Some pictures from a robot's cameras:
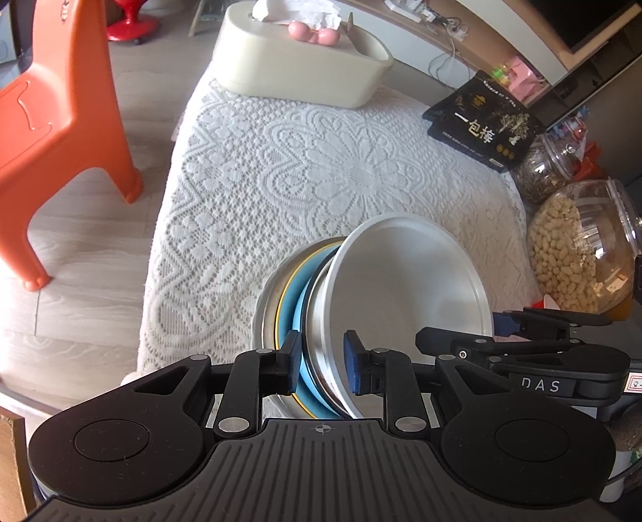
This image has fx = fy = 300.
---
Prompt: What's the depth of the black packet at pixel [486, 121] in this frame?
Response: 0.458 m

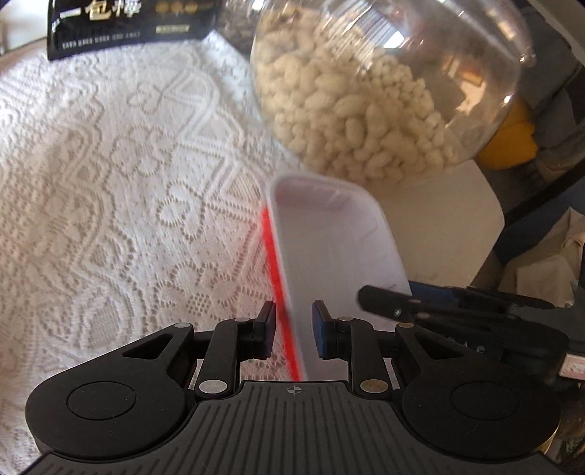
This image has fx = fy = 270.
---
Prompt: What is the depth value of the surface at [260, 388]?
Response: 0.060 m

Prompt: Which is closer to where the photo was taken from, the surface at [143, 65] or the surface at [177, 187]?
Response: The surface at [177, 187]

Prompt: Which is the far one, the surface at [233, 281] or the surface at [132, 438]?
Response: The surface at [233, 281]

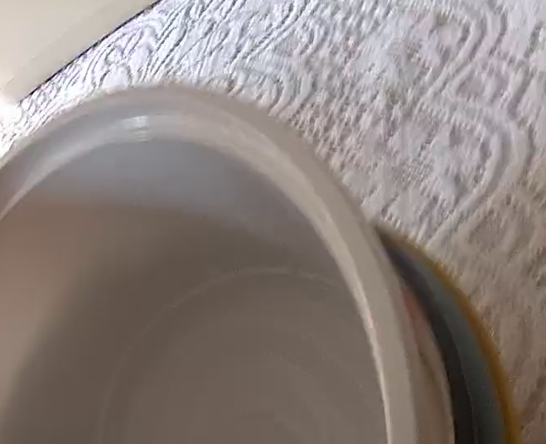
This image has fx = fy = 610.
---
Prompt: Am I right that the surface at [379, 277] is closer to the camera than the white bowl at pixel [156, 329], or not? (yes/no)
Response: Yes

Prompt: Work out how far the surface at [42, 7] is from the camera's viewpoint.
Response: 0.453 m

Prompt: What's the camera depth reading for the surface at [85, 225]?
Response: 0.135 m

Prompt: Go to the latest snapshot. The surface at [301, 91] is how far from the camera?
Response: 0.314 m

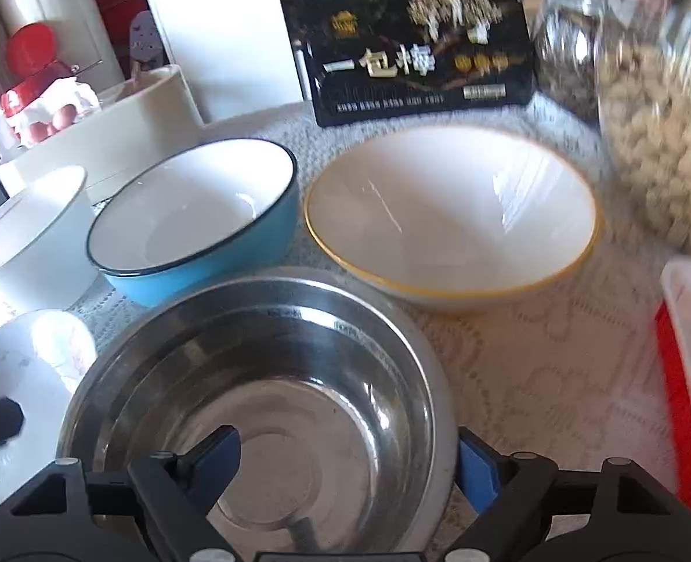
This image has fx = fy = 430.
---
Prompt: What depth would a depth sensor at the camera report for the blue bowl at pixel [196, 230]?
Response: 0.296 m

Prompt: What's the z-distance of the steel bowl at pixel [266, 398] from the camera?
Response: 0.185 m

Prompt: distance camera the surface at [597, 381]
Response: 0.197 m

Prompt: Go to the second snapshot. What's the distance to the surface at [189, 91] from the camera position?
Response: 0.250 m

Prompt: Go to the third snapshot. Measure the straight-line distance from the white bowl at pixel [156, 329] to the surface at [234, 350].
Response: 0.022 m

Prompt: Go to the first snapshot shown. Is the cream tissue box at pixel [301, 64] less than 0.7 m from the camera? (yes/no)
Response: Yes

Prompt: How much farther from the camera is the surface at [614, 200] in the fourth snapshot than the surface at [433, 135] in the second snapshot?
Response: 0.094 m

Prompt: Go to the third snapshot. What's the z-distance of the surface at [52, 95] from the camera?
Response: 0.495 m

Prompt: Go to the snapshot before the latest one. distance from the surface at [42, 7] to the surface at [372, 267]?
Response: 0.460 m

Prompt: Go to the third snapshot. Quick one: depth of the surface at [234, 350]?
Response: 0.144 m

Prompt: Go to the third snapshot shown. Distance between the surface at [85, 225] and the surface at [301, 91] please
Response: 0.199 m

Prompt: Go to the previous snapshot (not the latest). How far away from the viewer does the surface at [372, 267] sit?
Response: 0.081 m

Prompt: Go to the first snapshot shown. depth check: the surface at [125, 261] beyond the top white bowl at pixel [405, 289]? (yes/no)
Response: Yes

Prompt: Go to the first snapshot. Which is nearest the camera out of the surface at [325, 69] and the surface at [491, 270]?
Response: The surface at [325, 69]

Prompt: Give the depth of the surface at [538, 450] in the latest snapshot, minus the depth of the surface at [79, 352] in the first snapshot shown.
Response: -0.295 m

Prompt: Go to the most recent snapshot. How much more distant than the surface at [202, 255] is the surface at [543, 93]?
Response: 0.216 m

